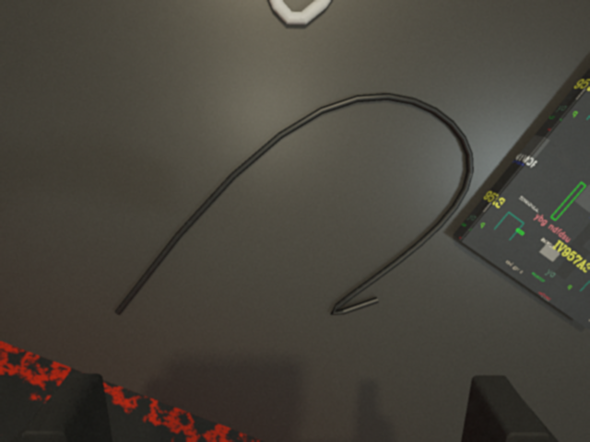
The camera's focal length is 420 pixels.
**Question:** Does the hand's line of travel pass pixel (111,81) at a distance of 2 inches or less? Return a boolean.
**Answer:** false

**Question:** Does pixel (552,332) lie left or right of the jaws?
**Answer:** right

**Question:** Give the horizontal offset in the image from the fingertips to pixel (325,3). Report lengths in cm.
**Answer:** right: 2 centimetres

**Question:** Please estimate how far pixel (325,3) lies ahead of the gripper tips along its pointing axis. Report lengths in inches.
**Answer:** about 5 inches

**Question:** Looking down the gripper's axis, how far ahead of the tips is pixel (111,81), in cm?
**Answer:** about 14 centimetres

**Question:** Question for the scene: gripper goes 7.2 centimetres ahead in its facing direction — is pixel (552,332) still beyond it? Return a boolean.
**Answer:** true

